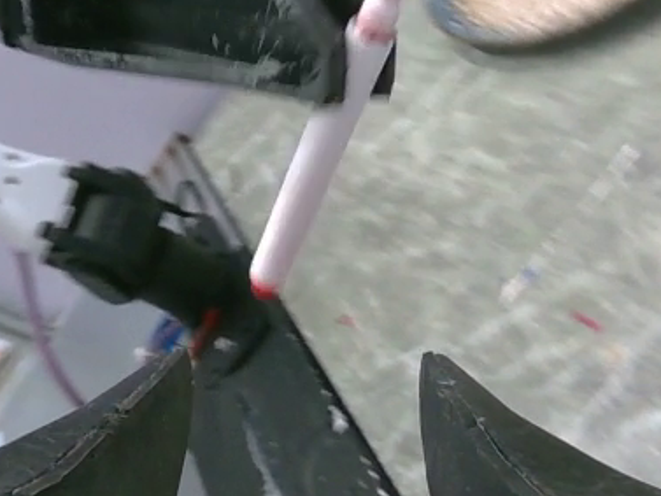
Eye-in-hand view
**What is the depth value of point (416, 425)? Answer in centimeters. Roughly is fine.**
~37 cm.

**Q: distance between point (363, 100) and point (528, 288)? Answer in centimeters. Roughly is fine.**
~24 cm.

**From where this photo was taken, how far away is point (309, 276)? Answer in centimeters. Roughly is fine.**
~50 cm.

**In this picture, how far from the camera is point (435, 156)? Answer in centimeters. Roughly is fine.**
~46 cm.

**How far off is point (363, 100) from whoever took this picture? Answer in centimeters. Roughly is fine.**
~14 cm.

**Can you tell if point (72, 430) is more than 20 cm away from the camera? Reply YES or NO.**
NO.

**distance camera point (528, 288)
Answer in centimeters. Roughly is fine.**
~35 cm.

